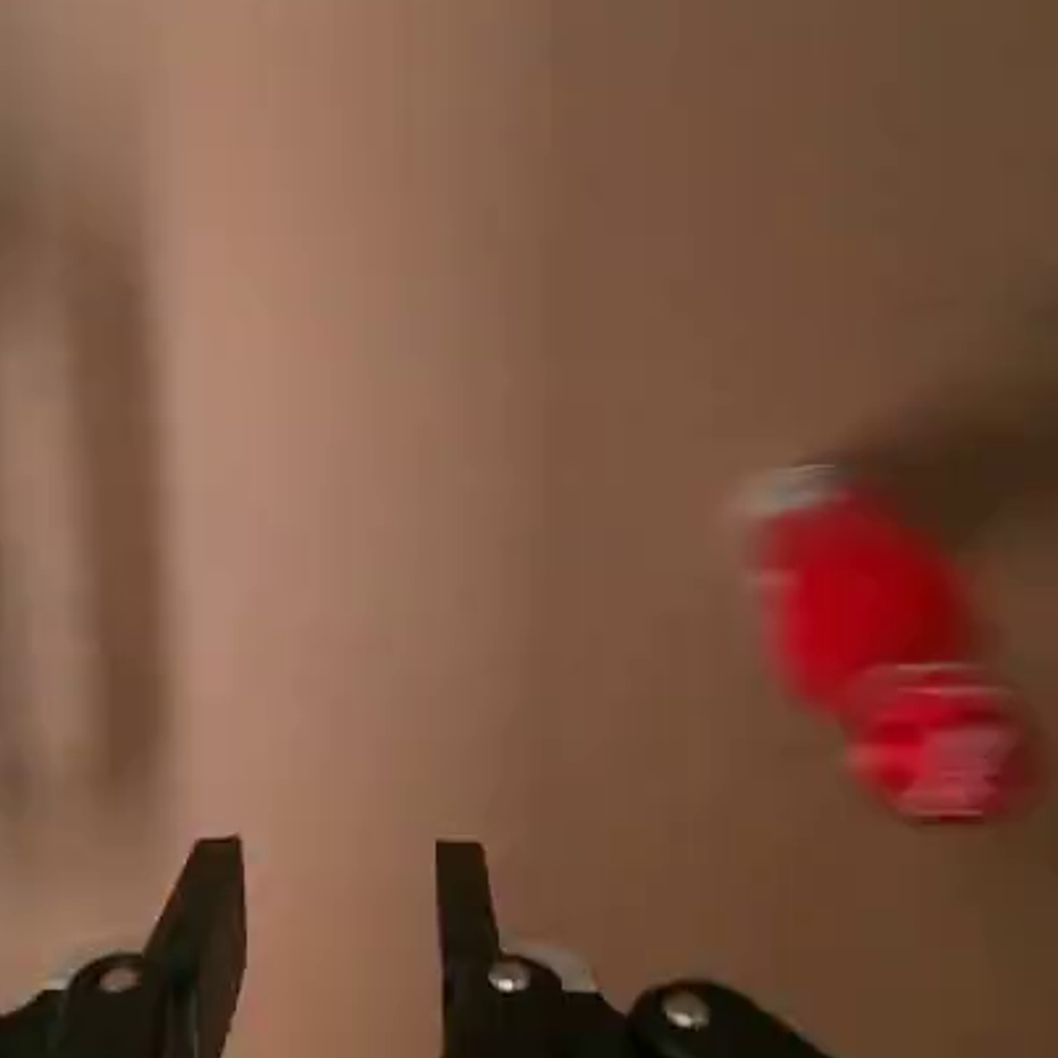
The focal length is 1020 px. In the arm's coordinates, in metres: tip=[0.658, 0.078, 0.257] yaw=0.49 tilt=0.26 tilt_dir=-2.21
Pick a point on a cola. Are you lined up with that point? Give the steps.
Cola: at (880, 660)
Where the gripper would land: (530, 529)
Error right in the picture ≈ 0.099 m
Error up in the picture ≈ 0.004 m
Picture right, in the arm's axes = (cos(yaw), sin(yaw)) = (cos(0.49), sin(0.49)) = (0.882, 0.471)
Picture up, in the arm's axes = (-sin(yaw), cos(yaw)) = (-0.471, 0.882)
Move = error right × picture right + error up × picture up = 0.099 × (0.882, 0.471) + 0.004 × (-0.471, 0.882) = (0.085, 0.050) m
Target = tip + move = (0.658, 0.078) + (0.085, 0.050) = (0.743, 0.128) m
Length of the move = √(0.085² + 0.050²) = 0.099 m
Lined up (within 0.02 m)? 0.099 ≥ 0.02, so no
